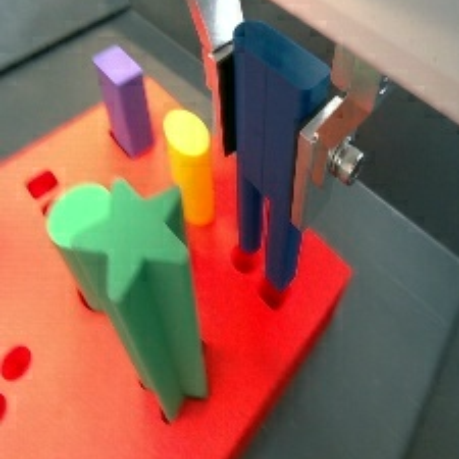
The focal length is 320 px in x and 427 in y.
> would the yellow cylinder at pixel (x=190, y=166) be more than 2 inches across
No.
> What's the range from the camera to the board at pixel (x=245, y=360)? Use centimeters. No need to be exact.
18 centimeters.
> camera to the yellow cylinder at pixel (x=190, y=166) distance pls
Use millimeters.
190 millimeters.
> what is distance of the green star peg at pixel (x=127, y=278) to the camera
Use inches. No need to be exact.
3 inches.
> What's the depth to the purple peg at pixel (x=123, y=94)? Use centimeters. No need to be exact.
22 centimeters.
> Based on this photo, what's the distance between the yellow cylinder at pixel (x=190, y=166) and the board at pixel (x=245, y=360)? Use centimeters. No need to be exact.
9 centimeters.
